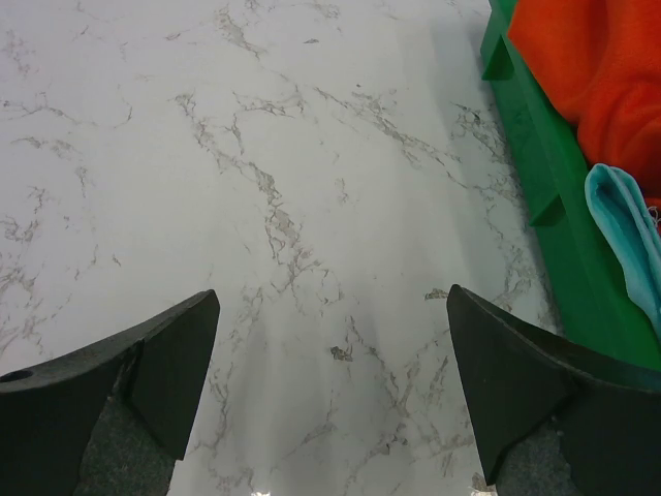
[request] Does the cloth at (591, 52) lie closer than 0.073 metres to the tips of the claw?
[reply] No.
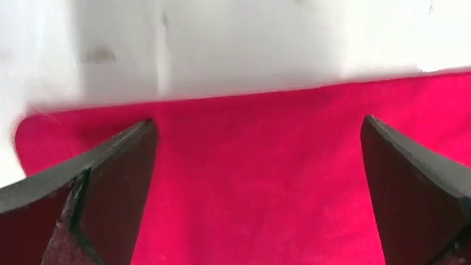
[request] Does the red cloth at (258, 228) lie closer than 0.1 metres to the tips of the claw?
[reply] Yes.
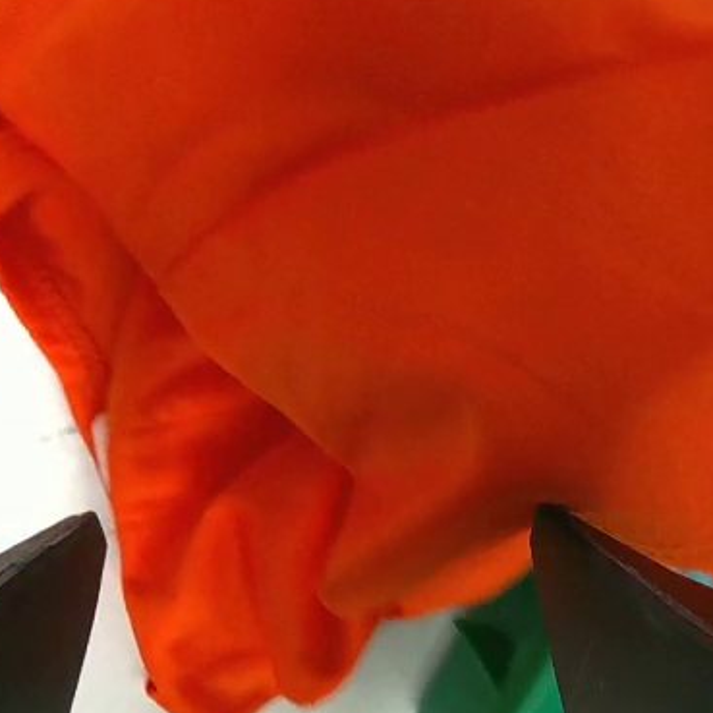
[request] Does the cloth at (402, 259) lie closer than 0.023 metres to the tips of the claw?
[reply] No.
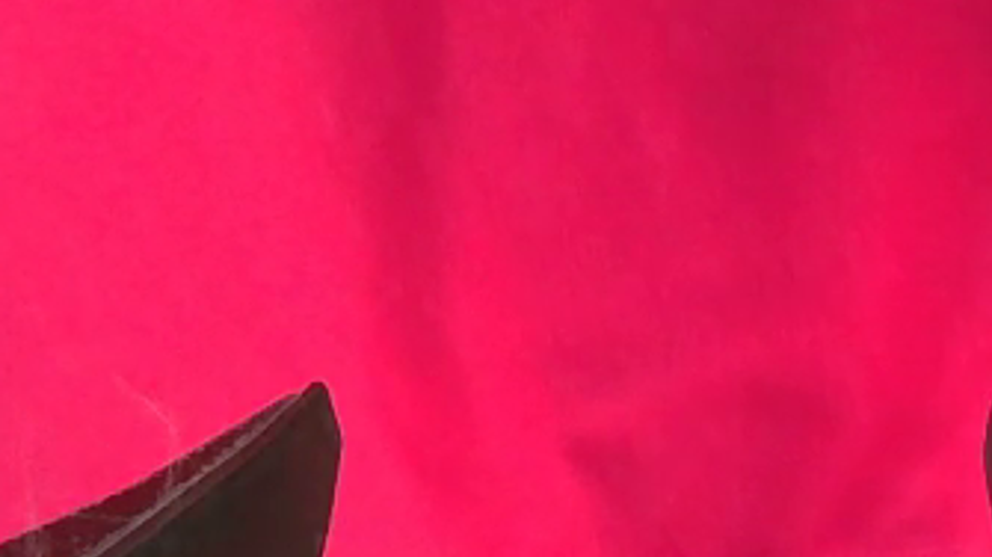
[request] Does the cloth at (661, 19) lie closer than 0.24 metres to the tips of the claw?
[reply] Yes.
